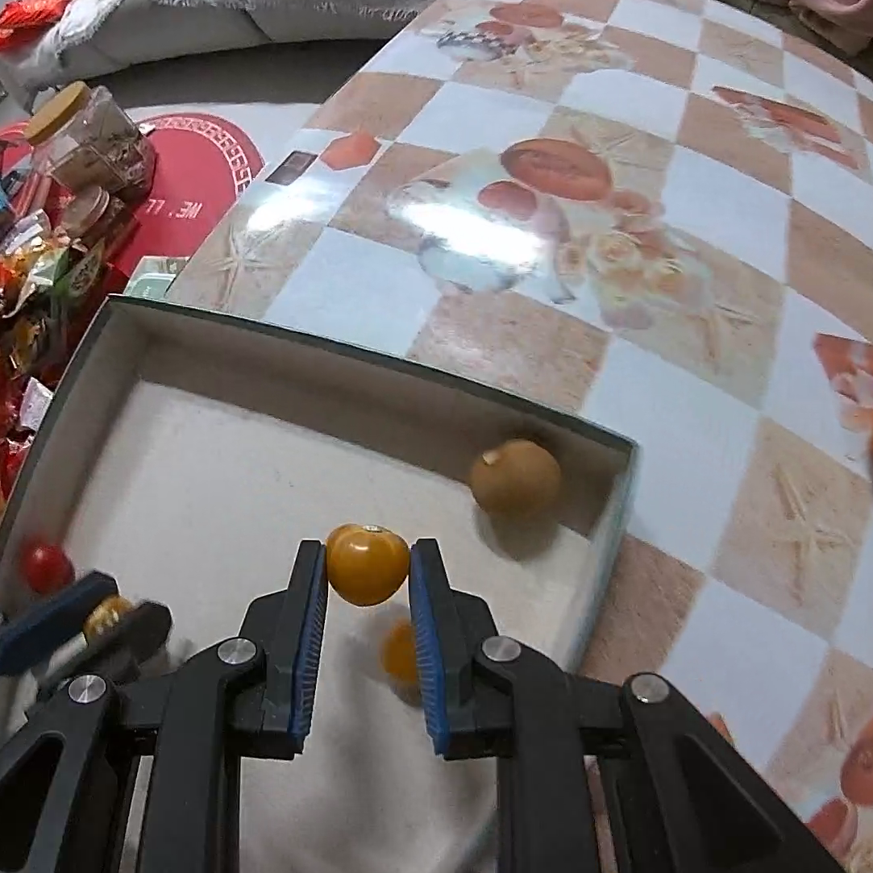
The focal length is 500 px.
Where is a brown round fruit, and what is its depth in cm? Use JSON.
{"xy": [513, 480], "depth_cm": 13.5}
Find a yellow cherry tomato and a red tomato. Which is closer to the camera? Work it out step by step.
Yellow cherry tomato: at (366, 556), depth ≈ 11.2 cm
Red tomato: at (47, 571), depth ≈ 17.2 cm
Depths: 11.2 < 17.2
Answer: yellow cherry tomato
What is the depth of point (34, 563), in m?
0.171
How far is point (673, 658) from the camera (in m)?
0.124
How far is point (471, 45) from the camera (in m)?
0.236
